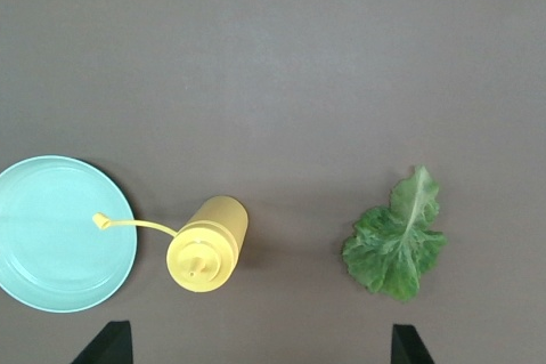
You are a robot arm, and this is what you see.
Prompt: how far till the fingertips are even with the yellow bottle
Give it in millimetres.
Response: 230

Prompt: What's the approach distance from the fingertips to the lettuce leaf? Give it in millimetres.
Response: 375

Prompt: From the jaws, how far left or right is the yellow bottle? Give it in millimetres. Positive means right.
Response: -70

